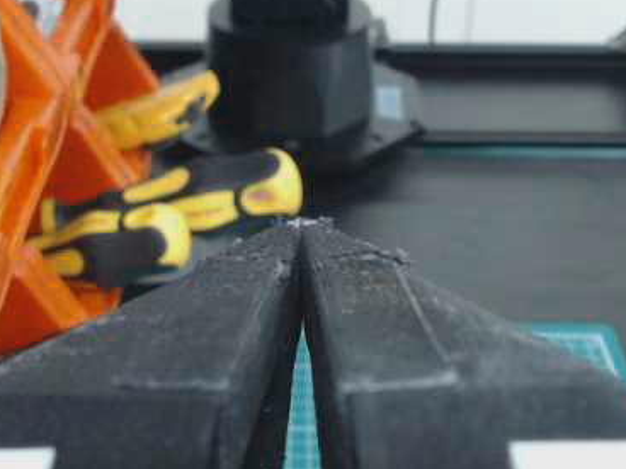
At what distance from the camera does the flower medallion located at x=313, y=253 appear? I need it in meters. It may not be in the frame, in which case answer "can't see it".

can't see it

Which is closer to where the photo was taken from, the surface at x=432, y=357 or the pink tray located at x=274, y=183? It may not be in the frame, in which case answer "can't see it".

can't see it

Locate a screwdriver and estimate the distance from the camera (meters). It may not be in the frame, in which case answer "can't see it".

x=215, y=189, 0.557 meters

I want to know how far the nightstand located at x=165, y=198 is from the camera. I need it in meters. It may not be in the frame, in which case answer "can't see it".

can't see it

